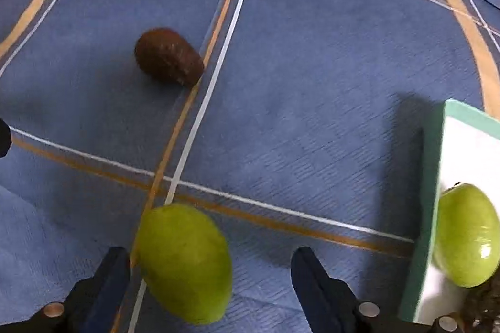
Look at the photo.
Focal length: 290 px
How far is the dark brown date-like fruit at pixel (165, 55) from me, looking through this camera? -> The dark brown date-like fruit at pixel (165, 55) is at a depth of 151 mm.
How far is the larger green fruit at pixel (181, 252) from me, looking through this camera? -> The larger green fruit at pixel (181, 252) is at a depth of 105 mm.
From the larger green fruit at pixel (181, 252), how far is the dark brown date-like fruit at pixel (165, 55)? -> Straight-line distance, the larger green fruit at pixel (181, 252) to the dark brown date-like fruit at pixel (165, 55): 106 mm.
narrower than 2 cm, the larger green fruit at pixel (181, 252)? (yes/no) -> no
